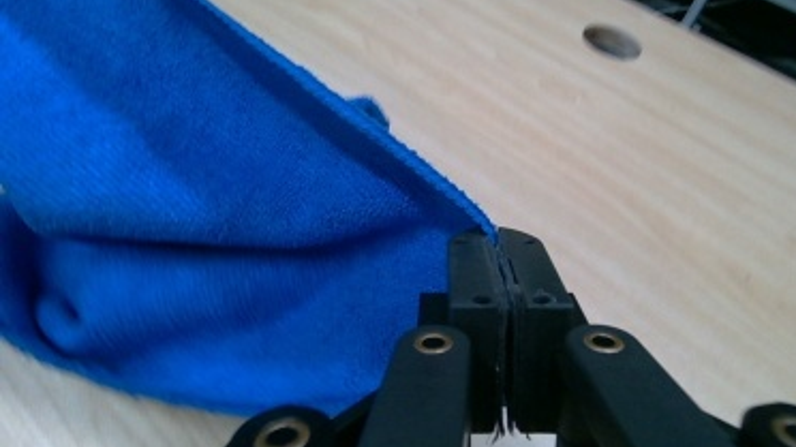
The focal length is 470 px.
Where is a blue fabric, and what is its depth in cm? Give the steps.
Location: (227, 223)
Edges: (246, 31), (246, 411)
Size in the image = 411 - 31 = 380 px
Real size ≈ 12.1 cm
Distance from the camera = focal length · real size / size in the image = 470 · 12.1 / 380 = 15.0 cm
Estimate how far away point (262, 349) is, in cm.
15.8
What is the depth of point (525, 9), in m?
0.386
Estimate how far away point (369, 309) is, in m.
0.145
